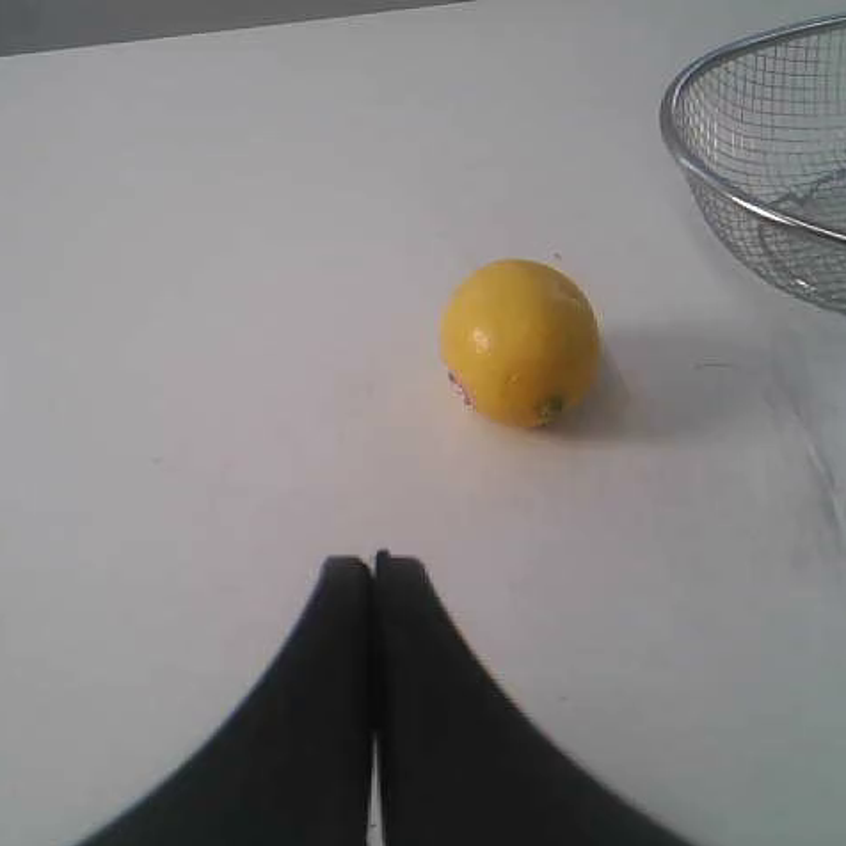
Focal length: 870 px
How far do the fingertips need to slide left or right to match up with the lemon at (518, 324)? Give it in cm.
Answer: Something like 5.1 cm right.
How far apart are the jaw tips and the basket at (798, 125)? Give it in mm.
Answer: The gap is 420 mm.
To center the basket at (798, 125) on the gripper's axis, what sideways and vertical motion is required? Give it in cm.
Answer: Move 21.7 cm right and 3.9 cm up.
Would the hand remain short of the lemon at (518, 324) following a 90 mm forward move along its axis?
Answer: yes
